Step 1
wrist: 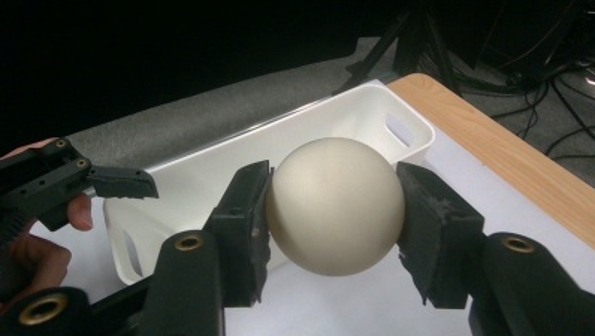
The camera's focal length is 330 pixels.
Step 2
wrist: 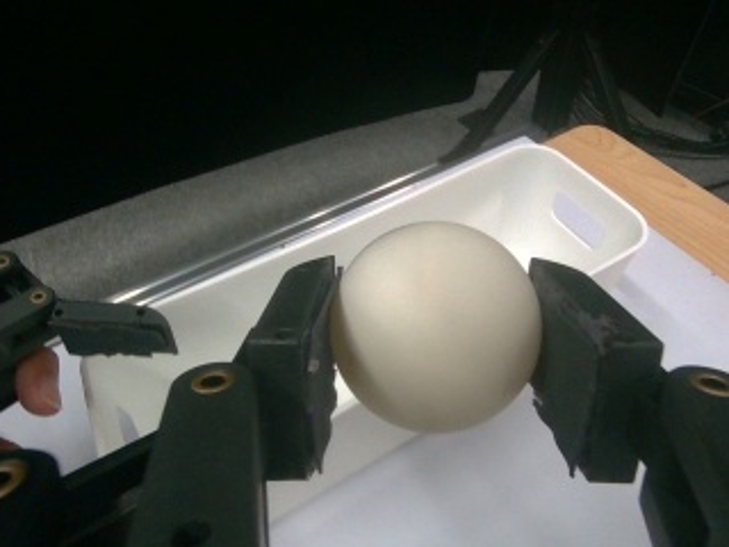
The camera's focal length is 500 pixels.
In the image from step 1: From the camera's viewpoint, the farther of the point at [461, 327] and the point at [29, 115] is the point at [29, 115].
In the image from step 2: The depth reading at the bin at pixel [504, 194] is 324 mm.
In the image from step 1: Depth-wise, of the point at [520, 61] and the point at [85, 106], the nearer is the point at [85, 106].
